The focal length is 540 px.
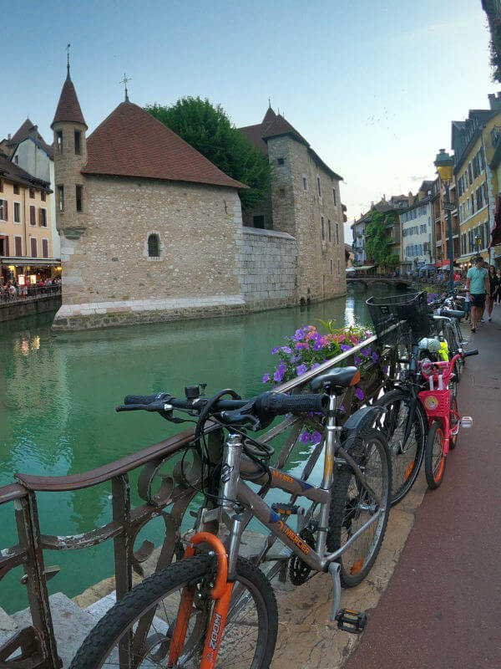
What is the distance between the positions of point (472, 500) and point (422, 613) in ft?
4.04

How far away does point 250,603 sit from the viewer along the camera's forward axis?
1.60m

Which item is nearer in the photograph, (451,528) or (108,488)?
(451,528)

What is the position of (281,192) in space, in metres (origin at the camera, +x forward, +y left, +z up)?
(32.94, -1.91, 8.65)

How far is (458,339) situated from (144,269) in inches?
744

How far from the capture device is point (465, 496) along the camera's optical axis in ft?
10.6

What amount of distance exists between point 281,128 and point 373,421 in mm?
32854

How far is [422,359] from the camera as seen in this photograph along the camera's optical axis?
3512 millimetres

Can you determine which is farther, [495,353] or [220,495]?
[495,353]

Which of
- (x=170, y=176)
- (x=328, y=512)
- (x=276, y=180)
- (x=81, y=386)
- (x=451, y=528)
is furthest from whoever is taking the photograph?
(x=276, y=180)

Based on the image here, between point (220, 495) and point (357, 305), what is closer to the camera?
point (220, 495)

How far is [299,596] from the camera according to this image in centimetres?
225

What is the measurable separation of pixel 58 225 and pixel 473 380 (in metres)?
19.2

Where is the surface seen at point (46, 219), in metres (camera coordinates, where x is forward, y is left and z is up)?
(41.56, 15.75, 8.86)

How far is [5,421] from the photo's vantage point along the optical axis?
8359mm

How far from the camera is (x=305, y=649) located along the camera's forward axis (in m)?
1.91

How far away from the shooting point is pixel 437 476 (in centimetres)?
334

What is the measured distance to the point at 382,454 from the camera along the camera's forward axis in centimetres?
252

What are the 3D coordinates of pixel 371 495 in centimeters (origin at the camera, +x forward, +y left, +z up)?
(239, -54, -71)

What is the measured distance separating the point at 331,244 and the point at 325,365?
39768 mm

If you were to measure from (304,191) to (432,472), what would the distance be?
32.8m

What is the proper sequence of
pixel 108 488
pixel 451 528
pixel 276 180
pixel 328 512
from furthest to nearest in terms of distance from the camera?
pixel 276 180 > pixel 108 488 > pixel 451 528 > pixel 328 512

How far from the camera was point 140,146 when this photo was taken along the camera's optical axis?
24516 millimetres
